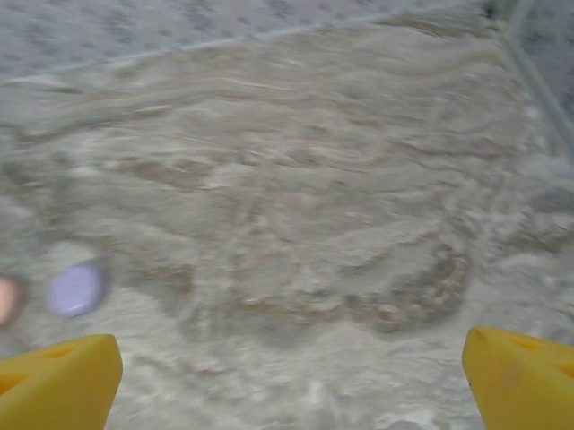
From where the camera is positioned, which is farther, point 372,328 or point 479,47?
point 479,47

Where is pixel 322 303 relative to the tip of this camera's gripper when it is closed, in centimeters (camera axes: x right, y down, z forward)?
(2.9, 4.2, 21.4)

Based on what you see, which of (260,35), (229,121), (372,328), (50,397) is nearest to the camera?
(50,397)

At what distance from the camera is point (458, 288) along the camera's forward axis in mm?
301

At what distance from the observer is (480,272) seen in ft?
1.001

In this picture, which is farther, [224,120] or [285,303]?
[224,120]

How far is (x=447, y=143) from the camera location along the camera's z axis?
14.79 inches

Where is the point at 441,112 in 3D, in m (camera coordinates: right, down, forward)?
(0.175, -0.118, 0.397)

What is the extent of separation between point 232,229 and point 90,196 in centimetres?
17.6

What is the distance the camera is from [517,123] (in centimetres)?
37.9

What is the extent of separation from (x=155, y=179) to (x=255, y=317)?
0.646 ft

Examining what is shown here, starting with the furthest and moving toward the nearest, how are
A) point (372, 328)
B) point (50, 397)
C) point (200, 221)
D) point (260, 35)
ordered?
point (260, 35)
point (200, 221)
point (372, 328)
point (50, 397)

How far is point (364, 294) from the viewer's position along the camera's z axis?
1.006 ft

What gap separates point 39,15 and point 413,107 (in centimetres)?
50.5

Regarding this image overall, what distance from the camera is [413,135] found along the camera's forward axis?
0.386 m

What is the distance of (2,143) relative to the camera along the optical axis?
1.472 ft

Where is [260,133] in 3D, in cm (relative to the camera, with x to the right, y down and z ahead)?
(-3.2, -9.7, 41.1)

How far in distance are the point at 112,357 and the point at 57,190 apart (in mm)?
386

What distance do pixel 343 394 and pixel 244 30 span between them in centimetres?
49.1

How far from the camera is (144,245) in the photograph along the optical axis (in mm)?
354

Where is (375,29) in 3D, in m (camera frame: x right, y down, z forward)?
(0.121, -0.259, 0.482)

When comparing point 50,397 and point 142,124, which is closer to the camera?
point 50,397

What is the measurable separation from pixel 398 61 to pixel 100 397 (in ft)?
1.555

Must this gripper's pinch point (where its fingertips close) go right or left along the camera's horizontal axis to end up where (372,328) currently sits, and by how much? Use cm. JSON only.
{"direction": "right", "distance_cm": 7.0}

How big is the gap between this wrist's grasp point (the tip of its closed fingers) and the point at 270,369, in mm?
213

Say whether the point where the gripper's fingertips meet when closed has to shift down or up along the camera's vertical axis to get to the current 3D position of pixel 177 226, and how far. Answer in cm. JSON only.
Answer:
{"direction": "up", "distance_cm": 2.4}

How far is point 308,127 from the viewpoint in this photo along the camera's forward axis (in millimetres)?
407
